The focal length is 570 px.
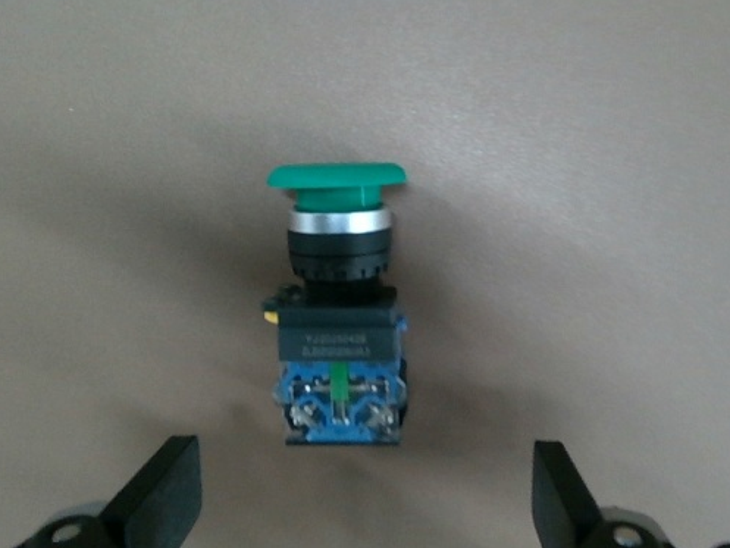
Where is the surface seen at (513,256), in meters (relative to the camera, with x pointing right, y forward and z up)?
(0.048, 0.179, 0.006)

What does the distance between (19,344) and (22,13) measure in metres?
0.105

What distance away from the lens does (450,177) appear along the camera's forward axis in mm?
176

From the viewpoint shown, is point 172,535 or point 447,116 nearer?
point 172,535

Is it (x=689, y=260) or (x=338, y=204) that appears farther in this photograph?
(x=689, y=260)

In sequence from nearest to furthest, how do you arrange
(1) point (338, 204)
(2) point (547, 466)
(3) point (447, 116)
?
(2) point (547, 466)
(1) point (338, 204)
(3) point (447, 116)

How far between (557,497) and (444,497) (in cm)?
7.9

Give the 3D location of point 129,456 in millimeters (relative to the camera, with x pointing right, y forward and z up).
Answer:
(-78, 198, -61)

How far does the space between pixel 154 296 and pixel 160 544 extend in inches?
3.18

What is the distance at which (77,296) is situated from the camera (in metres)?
0.191

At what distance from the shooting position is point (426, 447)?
19.1 cm

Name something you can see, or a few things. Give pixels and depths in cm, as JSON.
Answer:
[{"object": "button", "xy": [335, 321], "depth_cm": 15.7}]

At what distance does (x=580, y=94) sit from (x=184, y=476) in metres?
0.155

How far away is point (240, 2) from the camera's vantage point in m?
0.173

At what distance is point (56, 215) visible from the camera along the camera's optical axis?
0.187 m

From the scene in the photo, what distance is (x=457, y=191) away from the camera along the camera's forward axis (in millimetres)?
177

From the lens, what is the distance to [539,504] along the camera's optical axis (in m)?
0.139

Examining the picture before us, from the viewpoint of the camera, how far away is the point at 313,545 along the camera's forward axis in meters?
0.199
